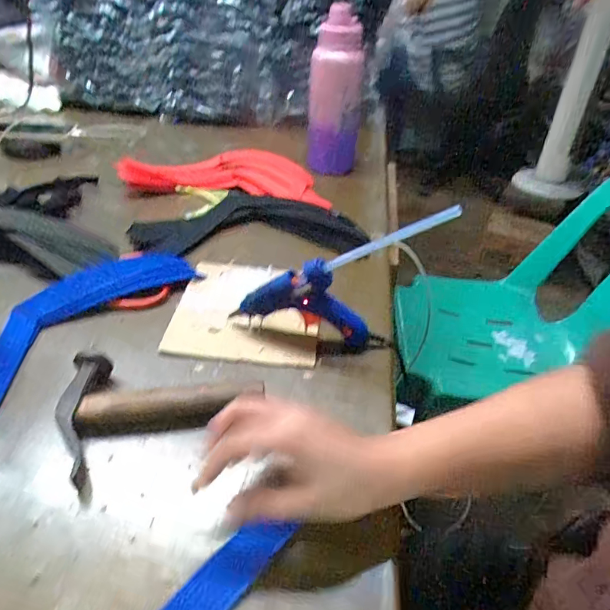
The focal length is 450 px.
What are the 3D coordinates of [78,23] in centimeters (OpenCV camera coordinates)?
(-44.0, -54.7, 87.3)

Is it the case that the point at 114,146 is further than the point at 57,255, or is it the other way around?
the point at 114,146

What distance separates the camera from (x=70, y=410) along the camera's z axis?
1.193 ft

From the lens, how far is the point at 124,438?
14.55 inches

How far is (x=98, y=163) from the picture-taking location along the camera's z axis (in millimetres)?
830

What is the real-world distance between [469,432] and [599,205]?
85.3cm

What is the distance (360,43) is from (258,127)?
1.128 feet

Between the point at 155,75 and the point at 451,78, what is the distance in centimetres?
176.8

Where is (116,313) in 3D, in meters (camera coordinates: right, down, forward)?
(-0.203, 0.009, 0.485)

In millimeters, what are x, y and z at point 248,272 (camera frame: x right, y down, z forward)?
(-70, -40, 556)

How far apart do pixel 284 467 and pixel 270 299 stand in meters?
0.19

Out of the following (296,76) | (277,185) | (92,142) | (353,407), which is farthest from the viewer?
(296,76)

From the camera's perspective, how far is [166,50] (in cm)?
90.2

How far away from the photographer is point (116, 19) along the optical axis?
878 millimetres

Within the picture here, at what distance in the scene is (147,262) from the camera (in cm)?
52.4

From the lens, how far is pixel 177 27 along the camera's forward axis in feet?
2.85

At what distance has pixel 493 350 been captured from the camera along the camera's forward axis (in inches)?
36.89

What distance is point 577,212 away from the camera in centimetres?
101.2

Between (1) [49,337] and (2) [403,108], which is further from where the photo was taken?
(2) [403,108]

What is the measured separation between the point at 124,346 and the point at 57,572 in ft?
0.66

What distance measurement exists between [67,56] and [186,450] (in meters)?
0.94

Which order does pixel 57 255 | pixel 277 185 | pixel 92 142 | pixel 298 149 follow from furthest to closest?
1. pixel 298 149
2. pixel 92 142
3. pixel 277 185
4. pixel 57 255

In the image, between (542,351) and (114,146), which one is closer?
(114,146)
